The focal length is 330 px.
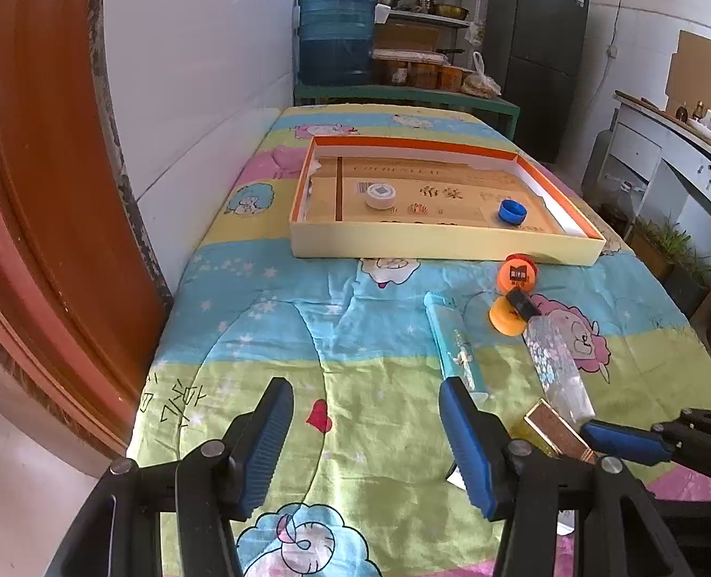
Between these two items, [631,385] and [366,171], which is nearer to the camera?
[631,385]

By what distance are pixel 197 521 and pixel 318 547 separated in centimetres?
9.4

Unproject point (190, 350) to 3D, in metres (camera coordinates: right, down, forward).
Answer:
(-0.107, 0.039, 0.190)

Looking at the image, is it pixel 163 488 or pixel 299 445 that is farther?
pixel 299 445

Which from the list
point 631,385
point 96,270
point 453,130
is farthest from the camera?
point 453,130

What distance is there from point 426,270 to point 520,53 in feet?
6.970

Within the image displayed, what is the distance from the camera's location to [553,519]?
0.150ft

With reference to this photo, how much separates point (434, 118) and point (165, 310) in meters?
0.686

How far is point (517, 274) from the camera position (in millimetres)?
229

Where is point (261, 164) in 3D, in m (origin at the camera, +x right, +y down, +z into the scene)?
(-0.129, -0.170, 0.413)

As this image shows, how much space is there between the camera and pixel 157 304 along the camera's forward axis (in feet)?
0.696

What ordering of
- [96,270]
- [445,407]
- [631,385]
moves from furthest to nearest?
1. [631,385]
2. [96,270]
3. [445,407]

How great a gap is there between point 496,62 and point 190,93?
2.151 metres

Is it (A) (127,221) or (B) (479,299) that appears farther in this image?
(B) (479,299)

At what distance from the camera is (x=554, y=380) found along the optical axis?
16.6cm

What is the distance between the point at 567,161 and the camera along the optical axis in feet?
6.281

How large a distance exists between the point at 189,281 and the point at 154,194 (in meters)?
0.075

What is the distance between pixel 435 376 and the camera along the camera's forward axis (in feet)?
0.604

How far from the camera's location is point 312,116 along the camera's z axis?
2.077 feet

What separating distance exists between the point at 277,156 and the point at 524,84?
6.616 feet

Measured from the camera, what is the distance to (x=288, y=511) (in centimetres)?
12.5

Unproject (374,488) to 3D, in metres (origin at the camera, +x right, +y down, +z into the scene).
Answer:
(0.008, 0.095, 0.135)

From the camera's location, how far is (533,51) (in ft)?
4.700
